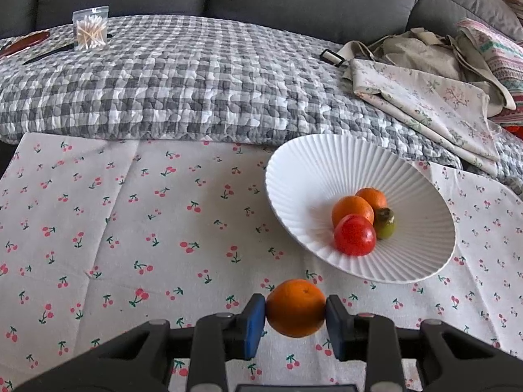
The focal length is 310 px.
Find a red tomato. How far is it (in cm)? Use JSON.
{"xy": [353, 235], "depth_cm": 25.5}
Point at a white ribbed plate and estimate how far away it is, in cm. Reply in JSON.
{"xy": [312, 171], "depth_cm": 34.0}
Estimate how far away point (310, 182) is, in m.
0.331
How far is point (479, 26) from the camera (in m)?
0.570
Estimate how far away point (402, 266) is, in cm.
26.7
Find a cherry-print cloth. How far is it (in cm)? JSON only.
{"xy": [93, 221], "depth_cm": 25.2}
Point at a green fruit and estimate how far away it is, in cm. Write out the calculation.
Location: (383, 222)
Opposite edges: (384, 207), (384, 239)
Size in the image = 239 - 207 = 32 px
True size ≈ 3.3 cm
Distance = focal length × true size / size in the image = 310 × 3.3 / 32 = 32.0 cm
